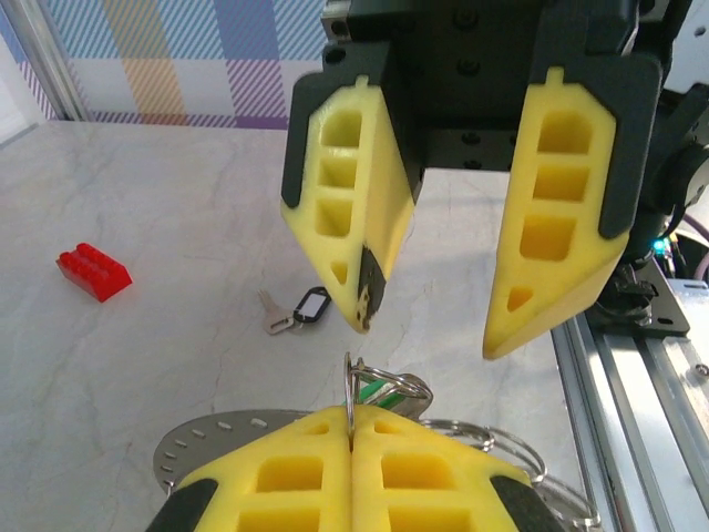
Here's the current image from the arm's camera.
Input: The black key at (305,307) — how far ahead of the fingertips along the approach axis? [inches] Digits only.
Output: 9.3
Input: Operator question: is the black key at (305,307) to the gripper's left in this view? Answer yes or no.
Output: Yes
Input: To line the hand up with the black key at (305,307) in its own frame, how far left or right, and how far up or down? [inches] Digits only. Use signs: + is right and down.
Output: (-1.4, 4.4)
